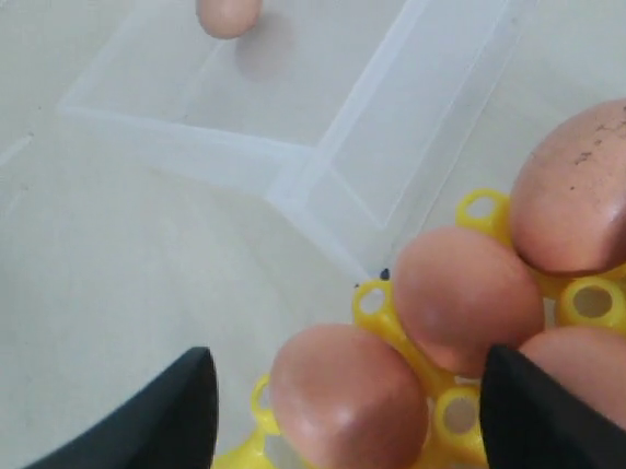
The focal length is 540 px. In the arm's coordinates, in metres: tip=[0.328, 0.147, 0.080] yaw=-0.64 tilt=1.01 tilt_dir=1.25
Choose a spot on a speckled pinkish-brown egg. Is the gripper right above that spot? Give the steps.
Speckled pinkish-brown egg: at (348, 399)
Going straight down, the gripper lands at: (406, 426)
Error right in the image ≈ -0.013 m
Error up in the image ≈ 0.005 m
Image right, in the arm's axes = (cos(yaw), sin(yaw)) = (cos(-0.64), sin(-0.64)) = (0.802, -0.597)
Image up, in the arm's axes = (-sin(yaw), cos(yaw)) = (0.597, 0.802)
Move = error right × image right + error up × image up = -0.013 × (0.802, -0.597) + 0.005 × (0.597, 0.802) = (-0.007, 0.012) m
Target = tip + move = (0.328, 0.147) + (-0.007, 0.012) = (0.321, 0.159) m
Distance to move = √((-0.007)² + 0.012²) = 0.014 m
Lined up (within 0.02 m)? 0.014 < 0.02, so yes
